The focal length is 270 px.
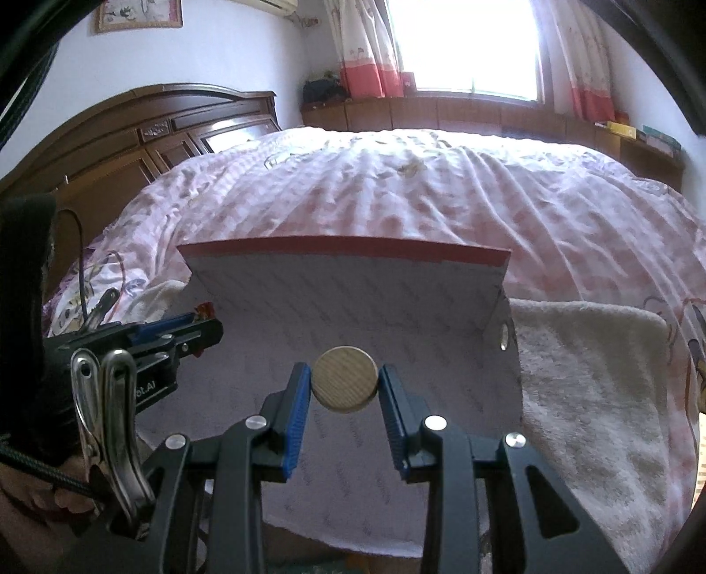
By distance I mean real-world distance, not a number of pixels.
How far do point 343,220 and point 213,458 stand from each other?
0.319 metres

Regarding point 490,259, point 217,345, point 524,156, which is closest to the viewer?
point 490,259

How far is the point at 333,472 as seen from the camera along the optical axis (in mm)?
152

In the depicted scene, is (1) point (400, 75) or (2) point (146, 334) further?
(1) point (400, 75)

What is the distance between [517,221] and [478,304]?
195 millimetres

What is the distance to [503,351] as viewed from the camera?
0.147 m

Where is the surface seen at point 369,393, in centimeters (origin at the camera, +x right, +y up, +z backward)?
(1.2, -3.9, -11.0)

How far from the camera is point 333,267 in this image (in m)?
0.189

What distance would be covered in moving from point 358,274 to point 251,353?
122 mm

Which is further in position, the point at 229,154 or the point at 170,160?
the point at 170,160

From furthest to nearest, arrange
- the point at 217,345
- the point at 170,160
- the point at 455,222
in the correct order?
the point at 170,160 → the point at 455,222 → the point at 217,345

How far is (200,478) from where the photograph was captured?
58mm

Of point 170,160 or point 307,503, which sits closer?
point 307,503

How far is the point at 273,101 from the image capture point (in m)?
1.505

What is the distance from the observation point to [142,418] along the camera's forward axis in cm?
20.1

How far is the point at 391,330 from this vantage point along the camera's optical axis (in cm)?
21.8

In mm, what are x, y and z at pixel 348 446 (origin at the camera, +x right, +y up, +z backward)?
(5, -96, -162)

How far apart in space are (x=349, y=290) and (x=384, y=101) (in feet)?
7.231

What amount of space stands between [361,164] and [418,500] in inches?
19.03

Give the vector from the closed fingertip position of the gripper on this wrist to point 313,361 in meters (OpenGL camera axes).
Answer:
(-0.023, -0.011, -0.085)

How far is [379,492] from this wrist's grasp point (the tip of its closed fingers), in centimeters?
8.6

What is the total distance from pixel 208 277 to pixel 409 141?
37.21 inches

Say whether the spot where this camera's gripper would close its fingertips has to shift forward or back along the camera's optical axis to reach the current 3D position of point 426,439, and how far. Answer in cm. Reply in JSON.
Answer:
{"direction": "back", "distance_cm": 5.9}

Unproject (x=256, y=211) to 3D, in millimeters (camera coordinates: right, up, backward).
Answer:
(-148, 158, -437)

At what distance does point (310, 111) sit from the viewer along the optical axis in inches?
75.02

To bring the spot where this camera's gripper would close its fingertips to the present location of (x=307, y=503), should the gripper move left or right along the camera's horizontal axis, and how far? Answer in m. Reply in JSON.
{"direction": "left", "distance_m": 0.023}

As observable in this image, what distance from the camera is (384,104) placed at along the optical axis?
171.5 cm
